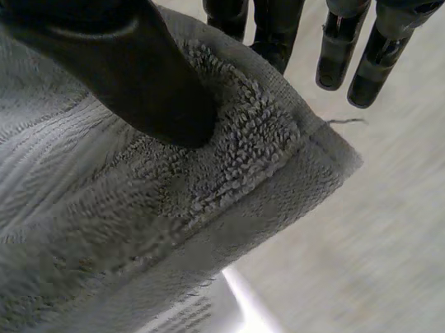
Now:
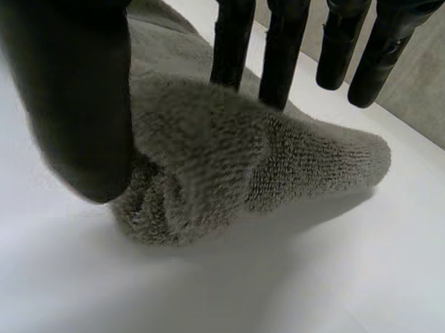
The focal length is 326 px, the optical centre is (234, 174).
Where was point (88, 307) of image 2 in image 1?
out of view
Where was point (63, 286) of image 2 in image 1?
out of view
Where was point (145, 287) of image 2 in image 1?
out of view
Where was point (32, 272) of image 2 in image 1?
out of view
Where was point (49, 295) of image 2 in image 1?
out of view
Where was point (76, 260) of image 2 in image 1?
out of view
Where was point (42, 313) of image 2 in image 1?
out of view
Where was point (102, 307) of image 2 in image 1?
out of view
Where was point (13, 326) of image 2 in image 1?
out of view
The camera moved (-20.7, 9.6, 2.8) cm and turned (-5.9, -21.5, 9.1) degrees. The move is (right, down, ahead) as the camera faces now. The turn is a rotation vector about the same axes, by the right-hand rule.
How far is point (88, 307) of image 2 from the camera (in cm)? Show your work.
Same point in image 1: out of view, so can't triangulate
Estimated depth ~ 16.0 cm
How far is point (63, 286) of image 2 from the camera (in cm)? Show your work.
Same point in image 1: out of view, so can't triangulate
Estimated depth ~ 16.3 cm
